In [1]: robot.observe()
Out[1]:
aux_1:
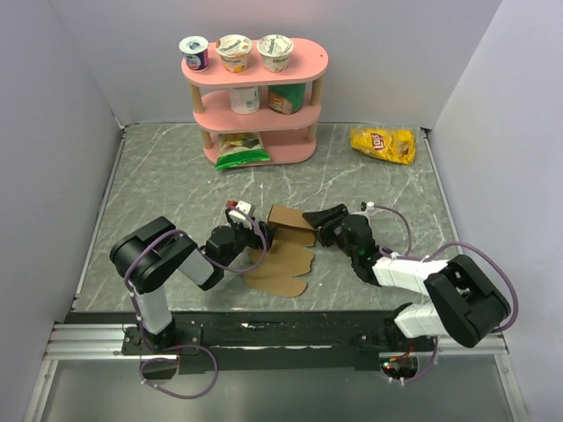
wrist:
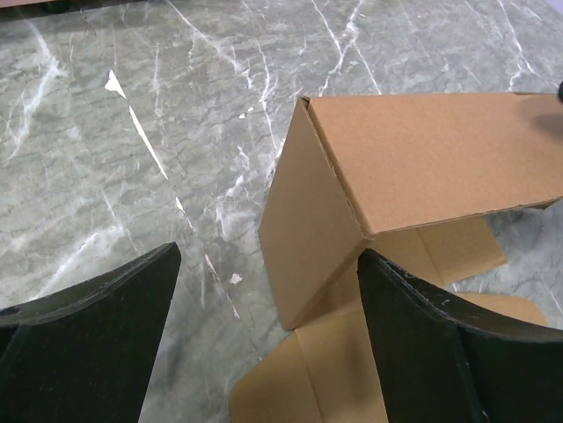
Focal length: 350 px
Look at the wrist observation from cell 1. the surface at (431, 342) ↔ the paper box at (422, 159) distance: 67 millimetres
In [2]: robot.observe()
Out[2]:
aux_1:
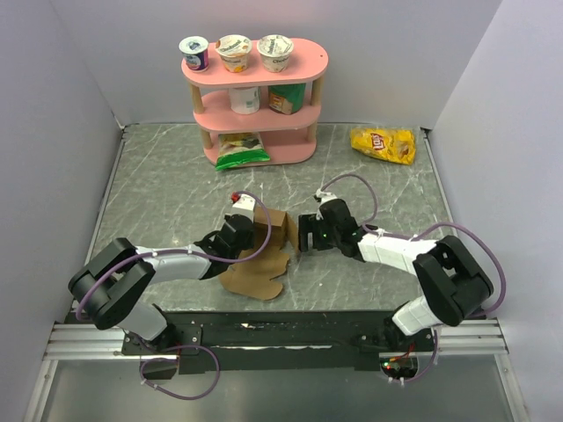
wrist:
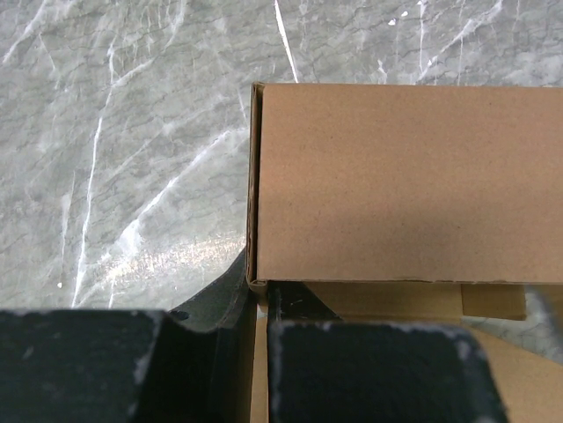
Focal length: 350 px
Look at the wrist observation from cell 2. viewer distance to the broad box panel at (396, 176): 93 millimetres
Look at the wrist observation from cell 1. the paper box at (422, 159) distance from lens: 121 millimetres
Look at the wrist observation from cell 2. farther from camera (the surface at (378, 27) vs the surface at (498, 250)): the surface at (378, 27)
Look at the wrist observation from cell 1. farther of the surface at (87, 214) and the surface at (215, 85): the surface at (215, 85)
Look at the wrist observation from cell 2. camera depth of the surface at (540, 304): 188 millimetres
